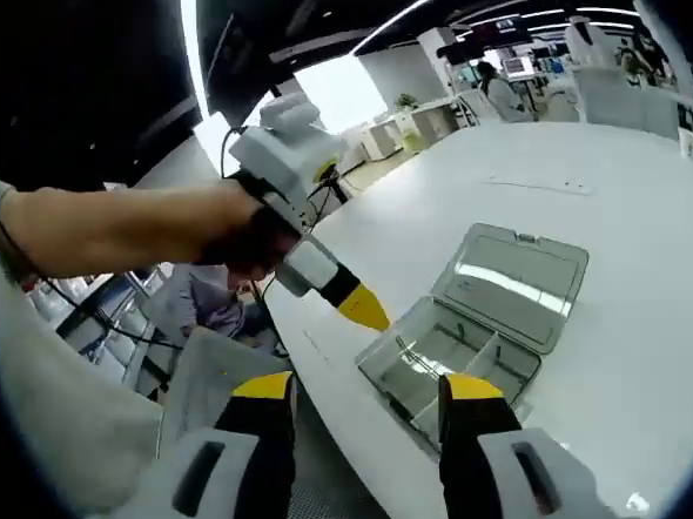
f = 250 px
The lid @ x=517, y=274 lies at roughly 23 cm from the camera.
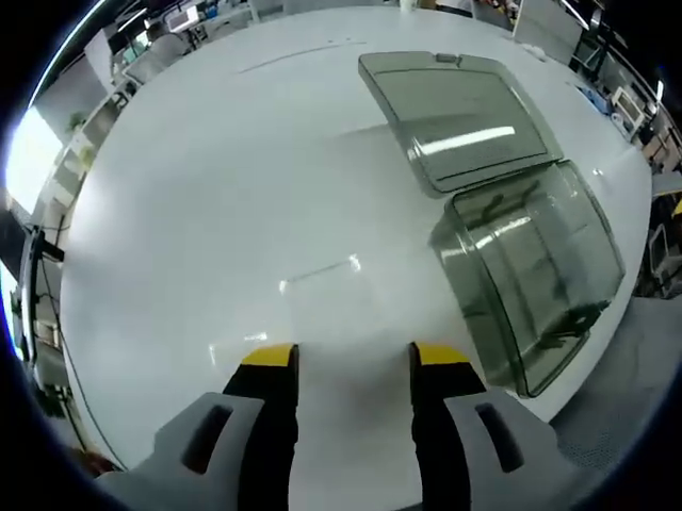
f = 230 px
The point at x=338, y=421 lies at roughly 11 cm from the camera.
